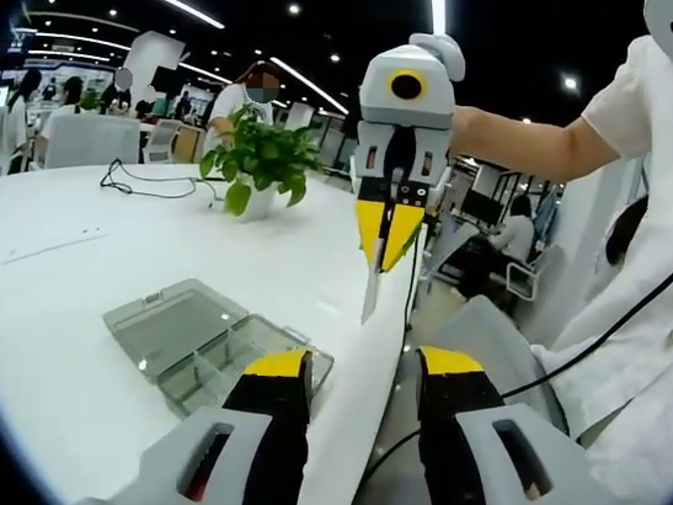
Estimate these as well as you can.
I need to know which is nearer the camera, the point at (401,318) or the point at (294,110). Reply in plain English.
It's the point at (401,318).

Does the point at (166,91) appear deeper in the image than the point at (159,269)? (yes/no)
Yes.

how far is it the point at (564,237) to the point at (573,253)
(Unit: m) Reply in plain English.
Somewhere around 0.28 m.

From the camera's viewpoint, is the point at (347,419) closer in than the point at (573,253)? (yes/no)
Yes.

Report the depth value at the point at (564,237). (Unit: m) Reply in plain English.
Its depth is about 1.77 m.

